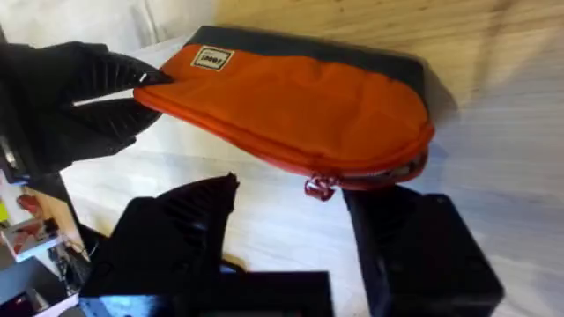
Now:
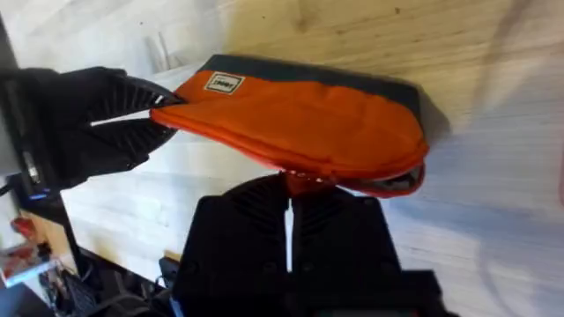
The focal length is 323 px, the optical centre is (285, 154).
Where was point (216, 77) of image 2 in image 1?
[204, 51]
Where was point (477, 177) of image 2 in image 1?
[484, 160]
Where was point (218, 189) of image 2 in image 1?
[213, 170]
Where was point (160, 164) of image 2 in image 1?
[153, 143]
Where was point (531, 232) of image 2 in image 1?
[541, 220]
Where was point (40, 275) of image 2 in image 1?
[49, 250]
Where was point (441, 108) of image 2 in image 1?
[448, 85]
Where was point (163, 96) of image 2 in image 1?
[147, 74]
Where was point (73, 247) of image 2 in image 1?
[78, 224]
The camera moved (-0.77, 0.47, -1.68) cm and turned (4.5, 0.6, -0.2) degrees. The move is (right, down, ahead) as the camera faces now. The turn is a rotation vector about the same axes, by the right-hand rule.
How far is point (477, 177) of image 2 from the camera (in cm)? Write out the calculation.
Match in image 1: (484, 160)
Lens distortion: small
With the camera's turn undone = (484, 160) rotated by (-4.5, -0.6, 0.2) degrees = (480, 186)
Shift in y = 186 - 177 = 9 px, too small to triangulate
Depth ≈ 22.2 cm
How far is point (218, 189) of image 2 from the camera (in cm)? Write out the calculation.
Match in image 1: (213, 170)
Lens distortion: small
With the camera's turn undone = (213, 170) rotated by (-4.5, -0.6, 0.2) degrees = (209, 195)
Shift in x = 209 - 218 = -9 px, too small to triangulate
Depth ≈ 40.5 cm
